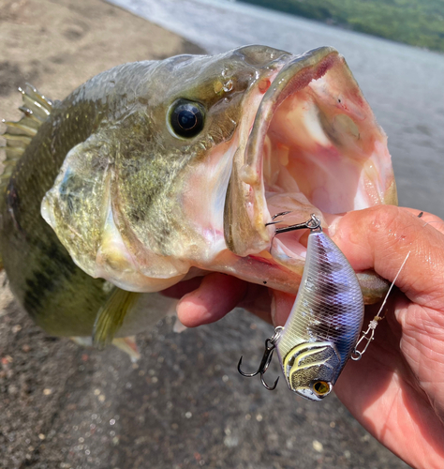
Q: What width must the gripper clear to close on the crankbait lure at pixel 317,319 (centimeters)? Number only.
A: 2.5
Q: The crankbait lure at pixel 317,319 is how far from the camera (centimeters)? Number only.
A: 17.6
Q: how long the crankbait lure at pixel 317,319 is (centimeters)? Number only.
A: 6.2
